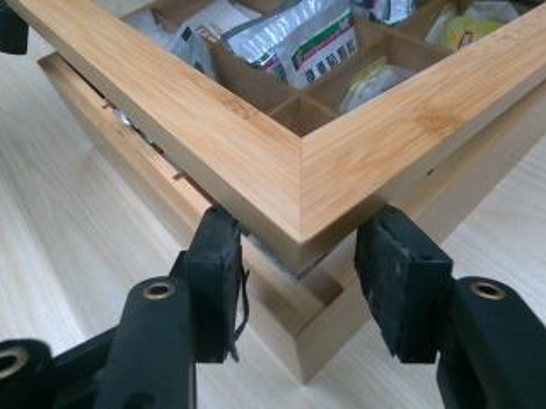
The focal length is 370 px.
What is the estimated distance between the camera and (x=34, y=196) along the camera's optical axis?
256mm

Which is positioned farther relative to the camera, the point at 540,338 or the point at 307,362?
the point at 307,362

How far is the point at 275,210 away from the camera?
0.07 meters

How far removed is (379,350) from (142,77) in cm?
15.3

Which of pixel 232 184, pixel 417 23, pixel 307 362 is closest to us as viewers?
pixel 232 184

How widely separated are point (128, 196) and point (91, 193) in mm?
29

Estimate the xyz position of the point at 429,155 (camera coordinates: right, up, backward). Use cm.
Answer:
(3.7, 1.2, -8.9)

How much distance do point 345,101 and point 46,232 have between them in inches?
7.97

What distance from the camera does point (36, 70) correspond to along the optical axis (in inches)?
14.04

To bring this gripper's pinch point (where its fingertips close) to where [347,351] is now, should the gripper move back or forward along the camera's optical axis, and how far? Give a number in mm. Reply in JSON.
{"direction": "forward", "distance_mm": 62}

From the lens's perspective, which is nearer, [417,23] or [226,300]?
[226,300]

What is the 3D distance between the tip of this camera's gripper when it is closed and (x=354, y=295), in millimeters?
28

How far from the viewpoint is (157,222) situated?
0.759ft

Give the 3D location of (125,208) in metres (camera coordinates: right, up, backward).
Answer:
(-0.097, -0.003, -0.241)

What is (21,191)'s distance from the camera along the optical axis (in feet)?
0.86

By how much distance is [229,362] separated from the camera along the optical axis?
0.18 m

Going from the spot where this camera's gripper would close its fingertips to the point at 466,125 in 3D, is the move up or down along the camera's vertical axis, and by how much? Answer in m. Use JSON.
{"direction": "up", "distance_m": 0.027}

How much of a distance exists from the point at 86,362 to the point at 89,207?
20.8 centimetres

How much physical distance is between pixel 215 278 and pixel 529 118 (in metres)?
0.17

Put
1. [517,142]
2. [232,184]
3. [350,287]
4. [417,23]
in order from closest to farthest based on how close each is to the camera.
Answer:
[232,184], [350,287], [517,142], [417,23]

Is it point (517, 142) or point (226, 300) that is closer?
point (226, 300)

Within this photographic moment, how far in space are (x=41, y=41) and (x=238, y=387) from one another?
414 mm

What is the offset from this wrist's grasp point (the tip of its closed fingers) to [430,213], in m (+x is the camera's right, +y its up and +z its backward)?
(0.049, 0.003, -0.019)

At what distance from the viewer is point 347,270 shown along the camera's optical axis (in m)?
0.10

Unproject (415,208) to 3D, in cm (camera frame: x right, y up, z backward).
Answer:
(4.3, -0.1, -11.4)

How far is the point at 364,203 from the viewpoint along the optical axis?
79mm

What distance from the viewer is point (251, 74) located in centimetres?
19.1
